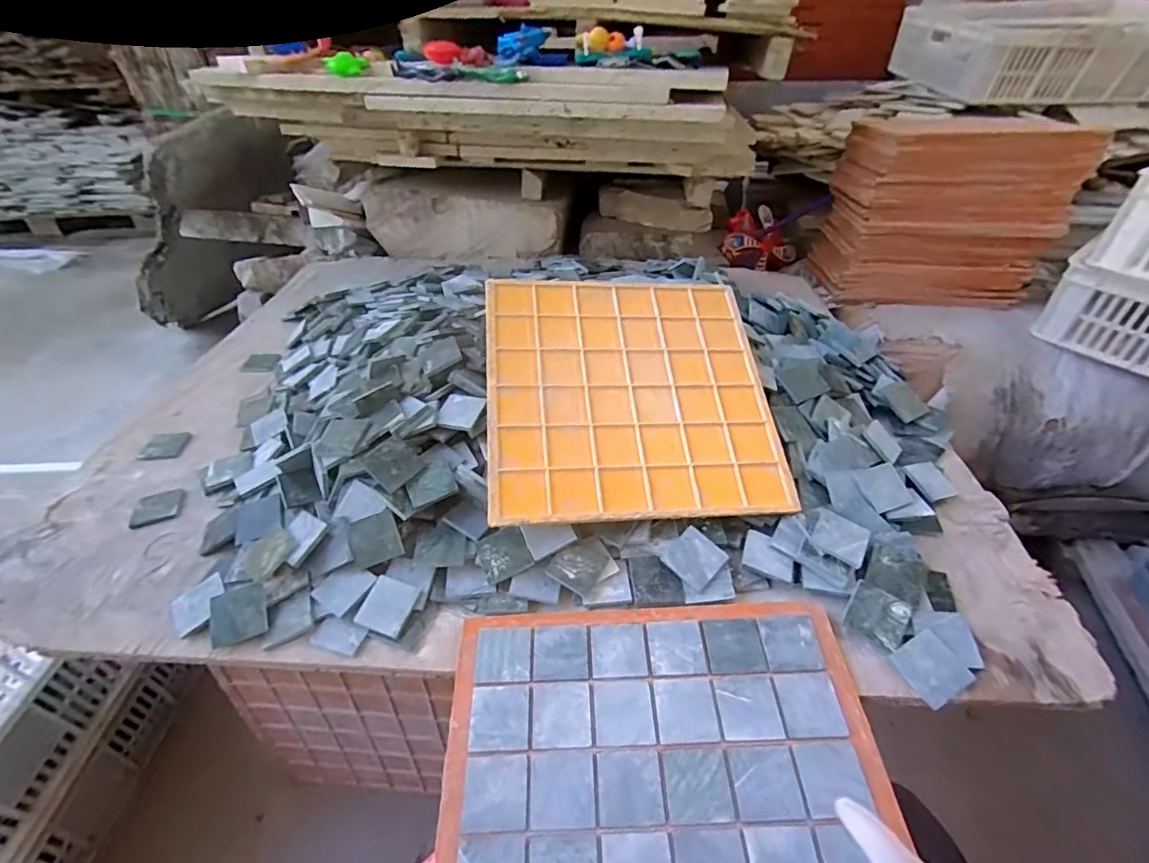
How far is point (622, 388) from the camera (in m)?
0.599
